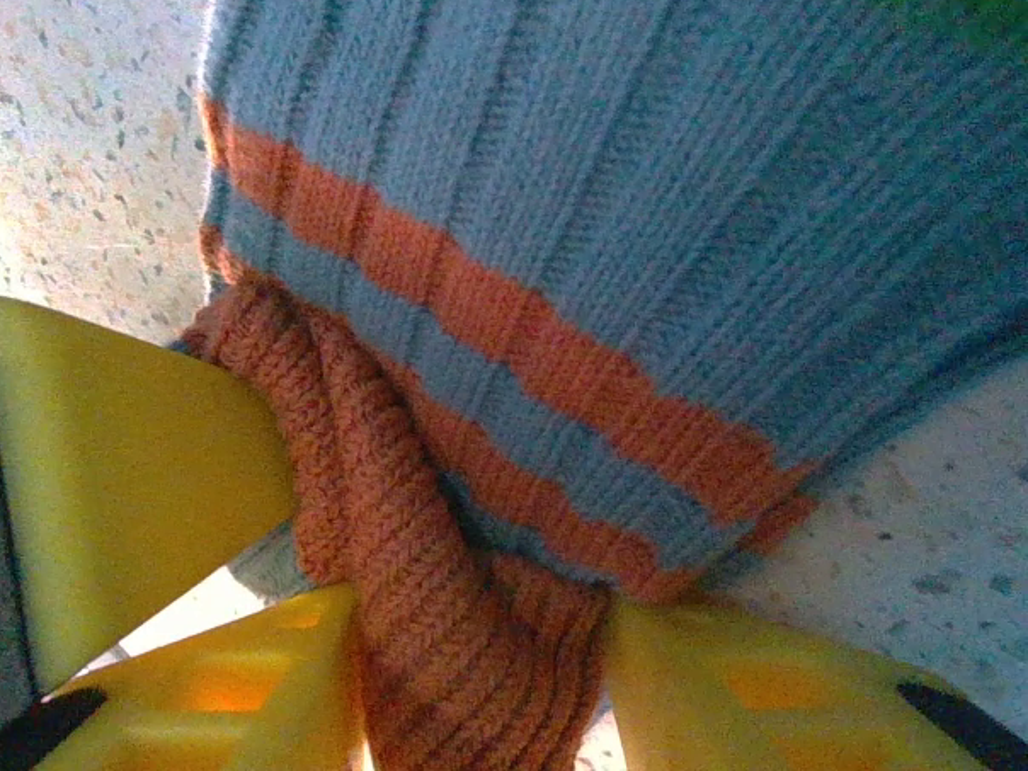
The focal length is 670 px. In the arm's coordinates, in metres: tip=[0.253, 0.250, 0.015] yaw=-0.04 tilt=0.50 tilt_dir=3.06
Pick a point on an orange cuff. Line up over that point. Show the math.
Orange cuff: pixel (400, 518)
Going straight down, the gripper lands at: (495, 616)
Offset right in the picture ≈ -0.008 m
Offset up in the picture ≈ 0.021 m
Picture right, in the arm's axes = (cos(yaw), sin(yaw)) = (cos(-0.04), sin(-0.04)) = (0.999, -0.040)
Picture up, in the arm's axes = (-sin(yaw), cos(yaw)) = (0.040, 0.999)
Move = offset right × picture right + offset up × picture up = -0.008 × (0.999, -0.040) + 0.021 × (0.040, 0.999) = (-0.007, 0.021) m
New position = tip + move = (0.253, 0.250) + (-0.007, 0.021) = (0.246, 0.271) m
Length of the move = √((-0.007)² + 0.021²) = 0.022 m
Already lined up (within 0.02 m)? 0.022 ≥ 0.02, so no
